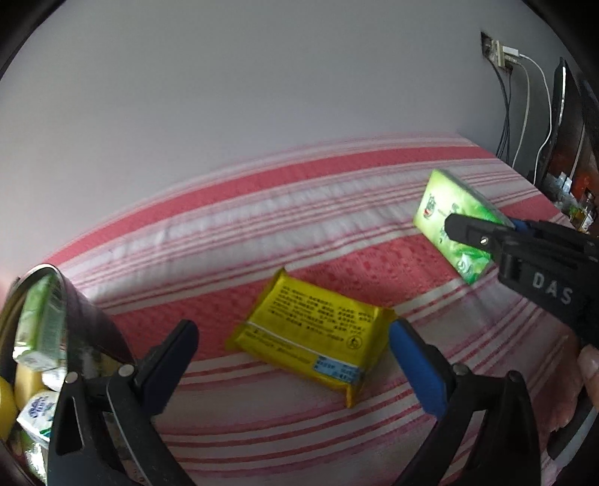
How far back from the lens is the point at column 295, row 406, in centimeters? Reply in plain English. In camera coordinates, the point at column 295, row 406 has a depth of 12.0 cm.
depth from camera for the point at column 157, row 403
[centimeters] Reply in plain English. Measured from the camera, the point at column 157, row 403 is 5.9 cm away.
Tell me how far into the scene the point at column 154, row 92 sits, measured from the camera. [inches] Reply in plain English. From the viewpoint of this photo, the point at column 154, row 92 is 7.8 in away.
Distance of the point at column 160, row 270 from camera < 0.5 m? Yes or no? yes
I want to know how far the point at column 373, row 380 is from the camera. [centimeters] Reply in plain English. In camera coordinates, the point at column 373, row 380 has a depth of 12.6 cm.
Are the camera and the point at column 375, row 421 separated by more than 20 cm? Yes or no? no
